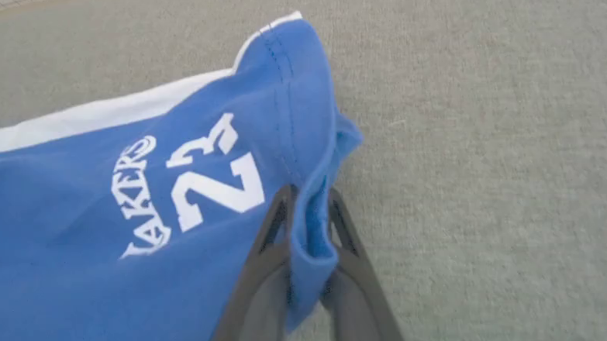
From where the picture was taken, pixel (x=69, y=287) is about 140 millimetres away.
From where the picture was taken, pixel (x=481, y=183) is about 158 millimetres away.
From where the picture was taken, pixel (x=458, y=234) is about 150 millimetres away.
